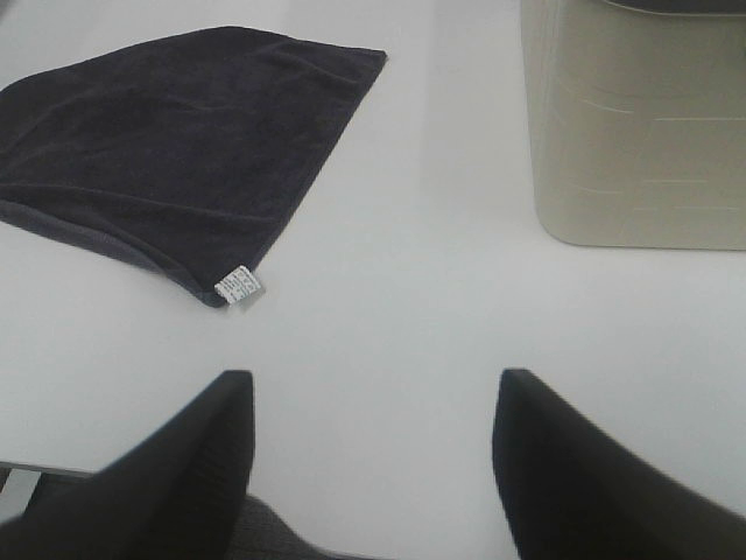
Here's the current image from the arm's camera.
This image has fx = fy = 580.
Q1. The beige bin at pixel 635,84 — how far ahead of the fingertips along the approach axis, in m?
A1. 0.194

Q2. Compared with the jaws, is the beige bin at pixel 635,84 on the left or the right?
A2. right

